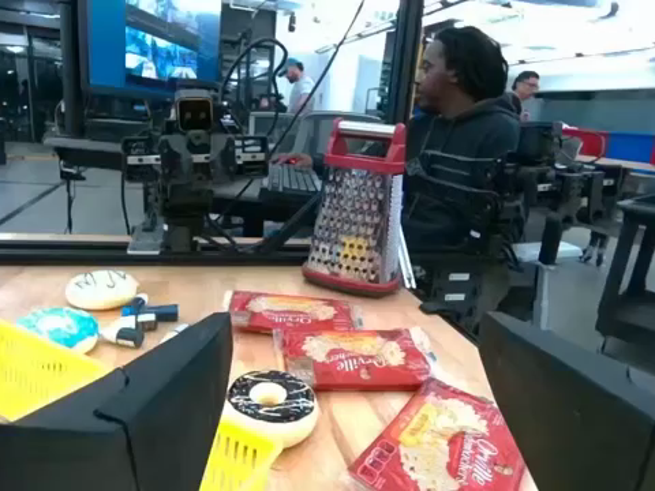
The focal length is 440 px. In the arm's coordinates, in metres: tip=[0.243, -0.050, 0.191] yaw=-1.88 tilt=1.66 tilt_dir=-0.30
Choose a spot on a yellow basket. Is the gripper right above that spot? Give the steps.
Yellow basket: at (6, 367)
Going straight down, the gripper lands: below the picture
Offset right in the picture ≈ -0.268 m
Offset up in the picture ≈ 0.240 m
Picture right, in the arm's axes = (cos(yaw), sin(yaw)) = (cos(-1.88), sin(-1.88)) = (-0.304, -0.953)
Picture up, in the arm's axes = (-sin(yaw), cos(yaw)) = (0.953, -0.304)
Move = offset right × picture right + offset up × picture up = -0.268 × (-0.304, -0.953) + 0.240 × (0.953, -0.304) = (0.310, 0.182) m
Goal = tip + move = (0.243, -0.050) + (0.310, 0.182) = (0.553, 0.132) m
Distance to move = √(0.310² + 0.182²) = 0.359 m
Lined up (within 0.02 m)? 0.359 ≥ 0.02, so no
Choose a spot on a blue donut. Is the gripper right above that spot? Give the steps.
Blue donut: at (63, 325)
Going straight down, the gripper lands: below the picture
Offset right in the picture ≈ -0.255 m
Offset up in the picture ≈ 0.310 m
Picture right, in the arm's axes = (cos(yaw), sin(yaw)) = (cos(-1.88), sin(-1.88)) = (-0.304, -0.953)
Picture up, in the arm's axes = (-sin(yaw), cos(yaw)) = (0.953, -0.304)
Move = offset right × picture right + offset up × picture up = -0.255 × (-0.304, -0.953) + 0.310 × (0.953, -0.304) = (0.373, 0.149) m
Goal = tip + move = (0.243, -0.050) + (0.373, 0.149) = (0.616, 0.099) m
Distance to move = √(0.373² + 0.149²) = 0.402 m
Lined up (within 0.02 m)? 0.402 ≥ 0.02, so no
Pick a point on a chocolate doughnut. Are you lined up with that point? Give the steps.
Chocolate doughnut: at (270, 397)
Going straight down, the gripper lands: below the picture
Offset right in the picture ≈ -0.036 m
Offset up in the picture ≈ 0.221 m
Picture right, in the arm's axes = (cos(yaw), sin(yaw)) = (cos(-1.88), sin(-1.88)) = (-0.304, -0.953)
Picture up, in the arm's axes = (-sin(yaw), cos(yaw)) = (0.953, -0.304)
Move = offset right × picture right + offset up × picture up = -0.036 × (-0.304, -0.953) + 0.221 × (0.953, -0.304) = (0.222, -0.033) m
Goal = tip + move = (0.243, -0.050) + (0.222, -0.033) = (0.465, -0.083) m
Distance to move = √(0.222² + (-0.033)²) = 0.224 m
Lined up (within 0.02 m)? 0.224 ≥ 0.02, so no
